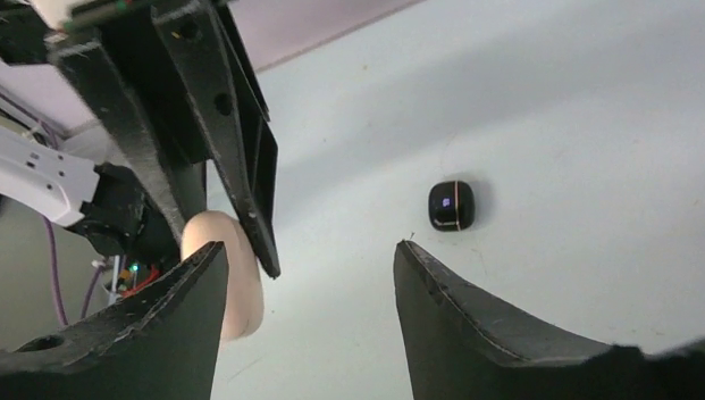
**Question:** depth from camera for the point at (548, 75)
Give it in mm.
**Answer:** 547 mm

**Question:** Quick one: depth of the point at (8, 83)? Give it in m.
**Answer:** 0.736 m

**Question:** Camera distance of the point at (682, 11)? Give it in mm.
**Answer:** 526 mm

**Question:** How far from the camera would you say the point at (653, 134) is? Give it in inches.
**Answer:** 18.8 in

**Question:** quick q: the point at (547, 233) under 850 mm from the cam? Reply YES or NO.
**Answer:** YES

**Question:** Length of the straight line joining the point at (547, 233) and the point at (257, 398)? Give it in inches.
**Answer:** 12.8 in

